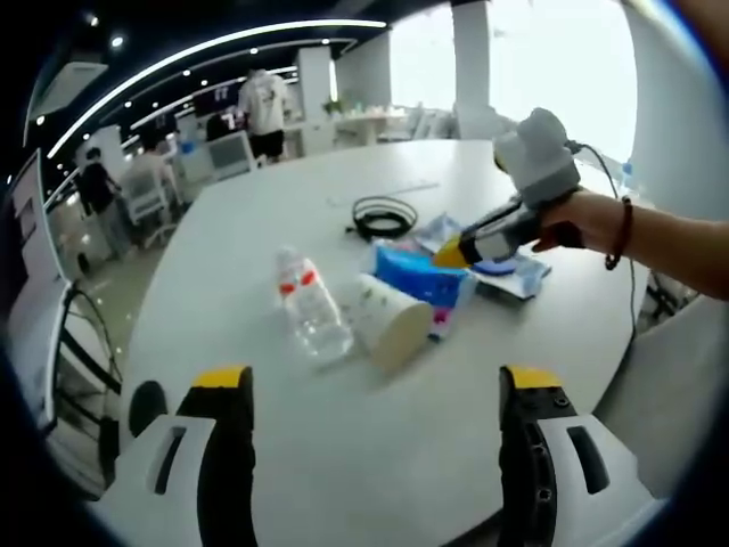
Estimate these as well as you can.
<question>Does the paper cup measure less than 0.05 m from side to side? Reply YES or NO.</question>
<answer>NO</answer>
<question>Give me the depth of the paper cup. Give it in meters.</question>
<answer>I'd say 0.196 m.</answer>
